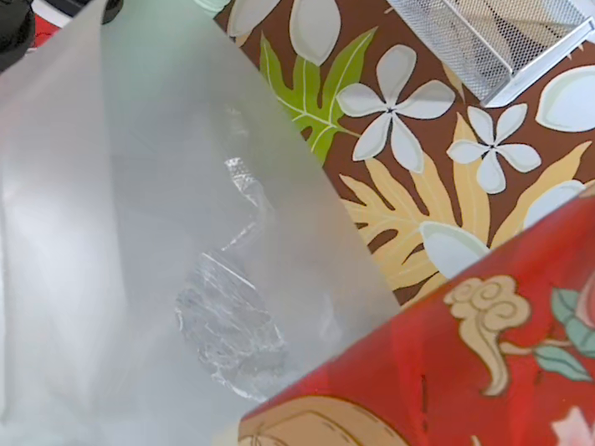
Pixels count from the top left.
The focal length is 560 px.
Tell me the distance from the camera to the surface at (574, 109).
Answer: approx. 674 mm
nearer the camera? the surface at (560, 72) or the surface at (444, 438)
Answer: the surface at (444, 438)
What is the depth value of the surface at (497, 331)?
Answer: approx. 137 mm
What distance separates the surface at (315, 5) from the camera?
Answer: approx. 777 mm
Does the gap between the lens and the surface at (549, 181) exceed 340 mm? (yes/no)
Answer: yes
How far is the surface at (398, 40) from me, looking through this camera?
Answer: approx. 739 mm
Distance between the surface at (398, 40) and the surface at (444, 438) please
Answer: approx. 666 mm
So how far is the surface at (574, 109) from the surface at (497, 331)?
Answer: approx. 611 mm
